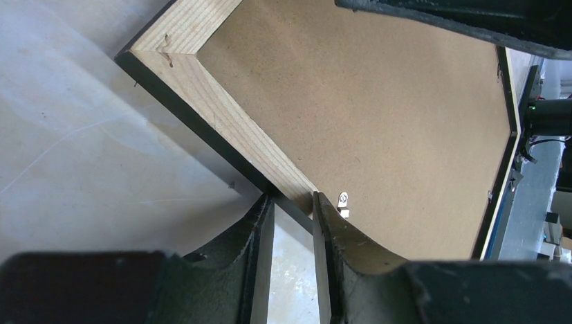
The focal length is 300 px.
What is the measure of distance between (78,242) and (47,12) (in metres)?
0.074

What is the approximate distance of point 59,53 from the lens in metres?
0.095

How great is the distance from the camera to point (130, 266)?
33 mm

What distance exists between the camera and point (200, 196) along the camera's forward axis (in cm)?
13.1

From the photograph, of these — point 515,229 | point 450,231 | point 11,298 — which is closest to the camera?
point 11,298

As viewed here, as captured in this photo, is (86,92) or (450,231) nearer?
(86,92)

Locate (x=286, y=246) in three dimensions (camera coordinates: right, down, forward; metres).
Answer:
(0.000, 0.047, 0.169)

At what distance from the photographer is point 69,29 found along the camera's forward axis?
0.095m

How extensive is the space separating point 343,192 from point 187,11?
130 millimetres

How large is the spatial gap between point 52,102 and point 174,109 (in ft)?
0.121

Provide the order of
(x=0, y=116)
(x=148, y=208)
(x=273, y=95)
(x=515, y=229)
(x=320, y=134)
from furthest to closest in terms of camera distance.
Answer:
(x=515, y=229) → (x=320, y=134) → (x=273, y=95) → (x=148, y=208) → (x=0, y=116)

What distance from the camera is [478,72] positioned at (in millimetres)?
330

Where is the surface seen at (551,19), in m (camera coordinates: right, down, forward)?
(0.085, -0.046, 0.093)

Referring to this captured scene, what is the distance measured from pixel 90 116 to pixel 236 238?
0.065 m

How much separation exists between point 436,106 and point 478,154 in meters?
0.142

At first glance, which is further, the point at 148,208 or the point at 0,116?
the point at 148,208

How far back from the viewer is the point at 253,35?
0.429 feet

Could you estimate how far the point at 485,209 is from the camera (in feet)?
1.324

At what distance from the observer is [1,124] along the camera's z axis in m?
0.088

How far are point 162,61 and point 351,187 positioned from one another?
134mm

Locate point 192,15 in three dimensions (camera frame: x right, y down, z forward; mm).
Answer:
(-32, -50, 102)

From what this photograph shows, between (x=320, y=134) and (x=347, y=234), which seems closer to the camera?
(x=347, y=234)

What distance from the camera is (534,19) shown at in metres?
0.094
